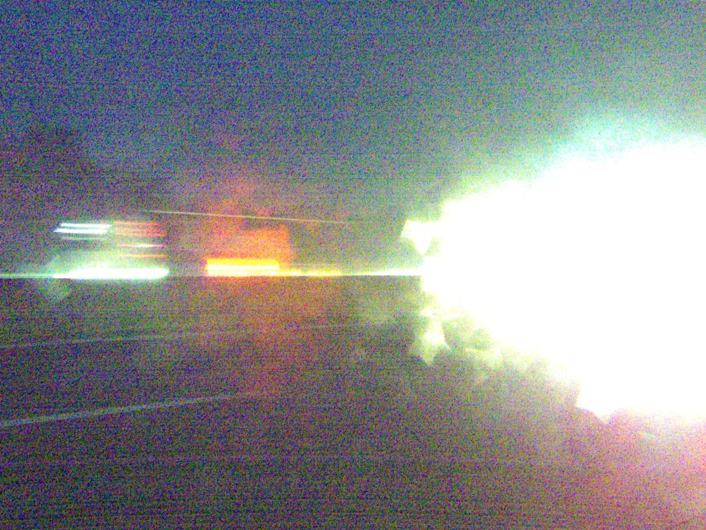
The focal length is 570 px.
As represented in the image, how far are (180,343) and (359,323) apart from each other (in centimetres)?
384

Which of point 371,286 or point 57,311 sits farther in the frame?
point 371,286

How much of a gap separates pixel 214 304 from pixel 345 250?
2606 cm

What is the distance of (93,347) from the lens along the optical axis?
7.55 m

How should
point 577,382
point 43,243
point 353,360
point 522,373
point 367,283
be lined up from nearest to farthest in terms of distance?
1. point 577,382
2. point 522,373
3. point 353,360
4. point 367,283
5. point 43,243

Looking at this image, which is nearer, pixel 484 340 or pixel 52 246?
pixel 484 340

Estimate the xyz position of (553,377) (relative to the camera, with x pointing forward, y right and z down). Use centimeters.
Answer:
(664, 226, 122)

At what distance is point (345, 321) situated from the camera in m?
11.3

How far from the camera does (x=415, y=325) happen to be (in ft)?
35.3

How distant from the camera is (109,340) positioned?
8526 mm

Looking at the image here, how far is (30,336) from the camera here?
8.17 meters

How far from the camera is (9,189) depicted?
4715 centimetres

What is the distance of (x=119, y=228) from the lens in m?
28.6

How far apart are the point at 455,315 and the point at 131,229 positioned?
21.3 meters

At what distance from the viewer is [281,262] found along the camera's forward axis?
21.2 m

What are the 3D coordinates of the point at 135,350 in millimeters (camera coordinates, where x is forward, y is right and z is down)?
(7573, -2977, 1118)

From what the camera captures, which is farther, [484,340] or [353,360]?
[484,340]

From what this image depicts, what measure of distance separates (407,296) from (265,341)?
5.30m

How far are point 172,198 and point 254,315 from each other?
21313 mm

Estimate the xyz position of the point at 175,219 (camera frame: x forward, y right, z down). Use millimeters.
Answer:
(30214, -9705, -2367)

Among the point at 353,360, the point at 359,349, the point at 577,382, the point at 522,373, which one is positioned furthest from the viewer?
the point at 359,349

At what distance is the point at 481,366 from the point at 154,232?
2553 cm

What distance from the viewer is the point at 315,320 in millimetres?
11389
